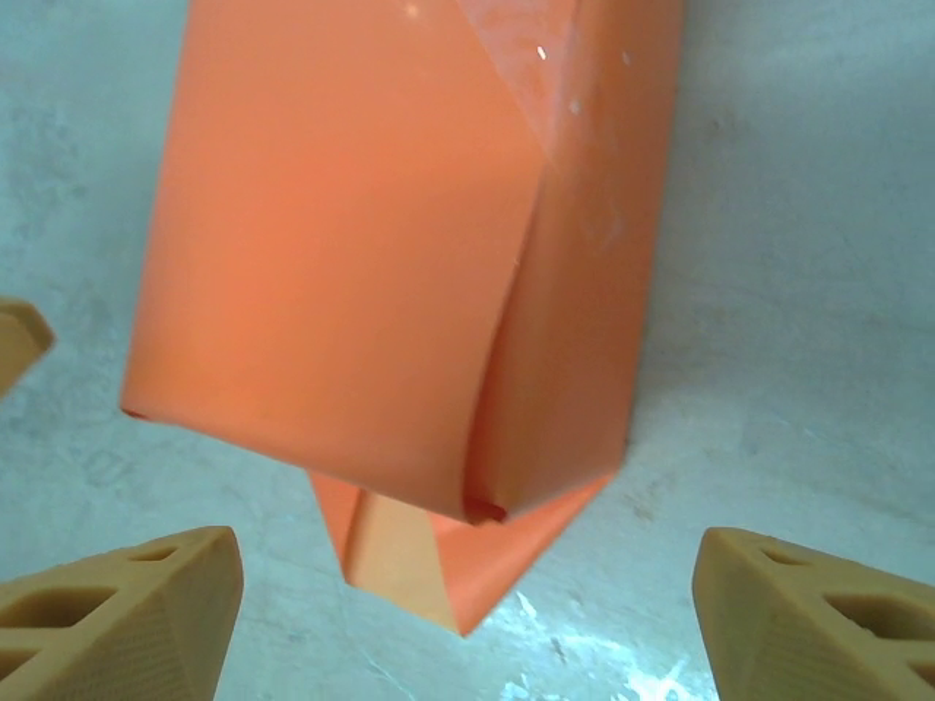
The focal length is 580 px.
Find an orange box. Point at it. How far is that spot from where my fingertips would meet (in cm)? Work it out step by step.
Where the fingertips would meet: pixel (468, 554), depth ≈ 9.4 cm
Orange box: pixel (411, 197), depth ≈ 13.1 cm
Ahead = object depth − fingertip depth = 13.1 − 9.4 = 3.7 cm
Right of the fingertips ≈ -1.3 cm
Down from the fingertips ≈ -6.8 cm
Total distance = √(ahead² + right² + down²) = √(3.7² + (-1.3)² + (-6.8)²) = 7.8 cm
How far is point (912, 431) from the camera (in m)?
0.140
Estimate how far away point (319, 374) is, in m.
0.139
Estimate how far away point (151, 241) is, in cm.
18.7
